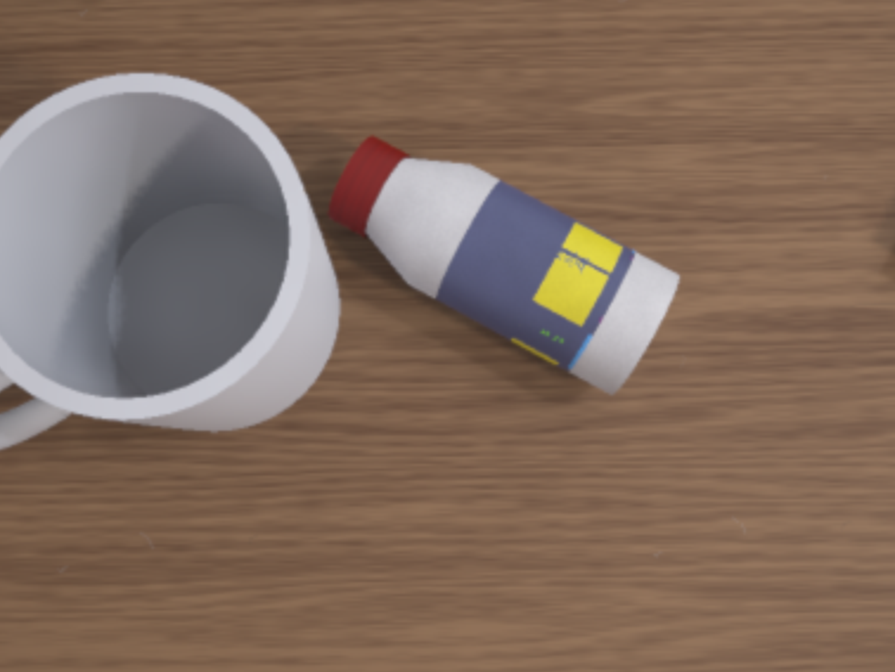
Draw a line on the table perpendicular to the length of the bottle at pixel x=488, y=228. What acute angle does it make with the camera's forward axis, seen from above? 29 deg.
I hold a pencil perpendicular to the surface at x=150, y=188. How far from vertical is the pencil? 89 deg.
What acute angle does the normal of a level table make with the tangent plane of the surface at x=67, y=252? 1 deg.
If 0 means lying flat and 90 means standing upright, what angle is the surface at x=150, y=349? 0 deg.
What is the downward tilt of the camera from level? 81 deg.
